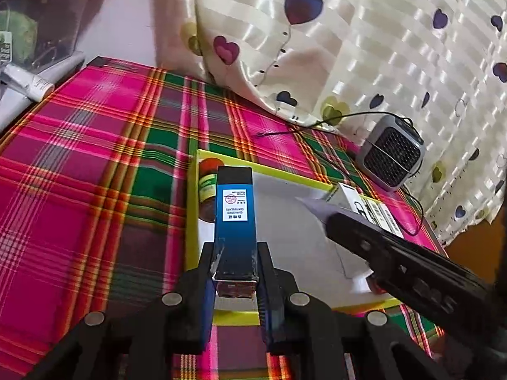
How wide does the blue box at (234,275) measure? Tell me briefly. 16 millimeters, roughly.
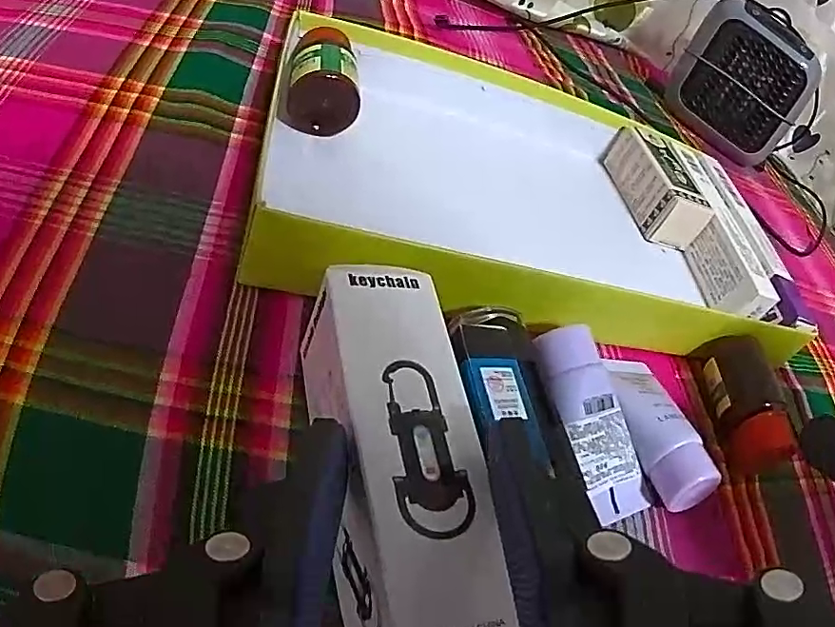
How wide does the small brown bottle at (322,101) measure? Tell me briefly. 29 millimeters, roughly.
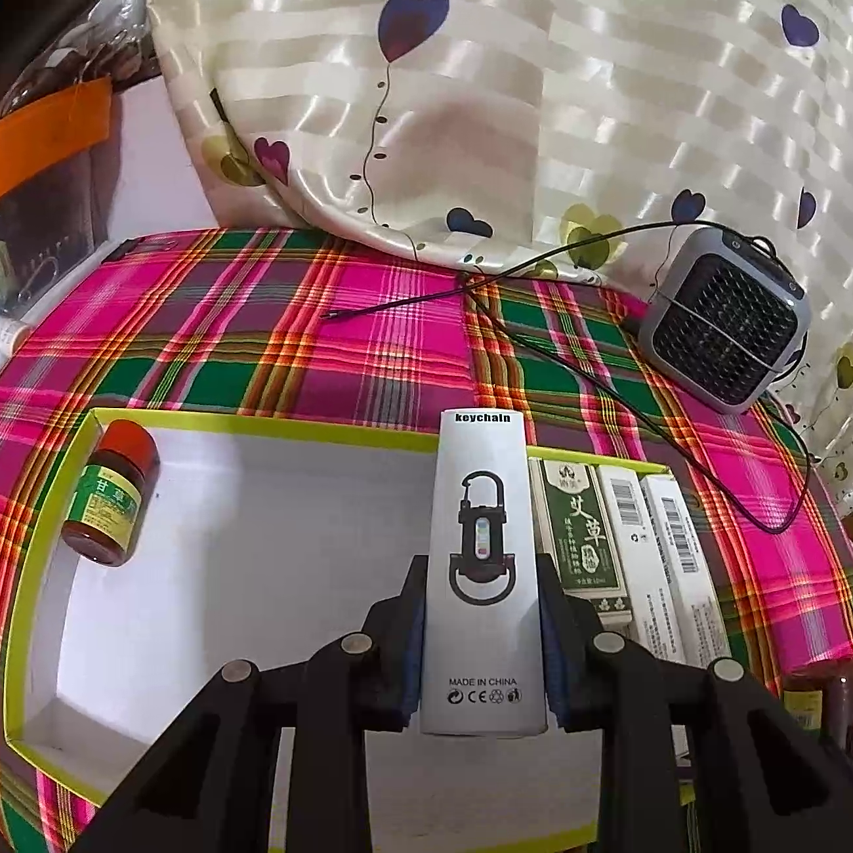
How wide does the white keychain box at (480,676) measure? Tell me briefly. 29 millimeters, roughly.
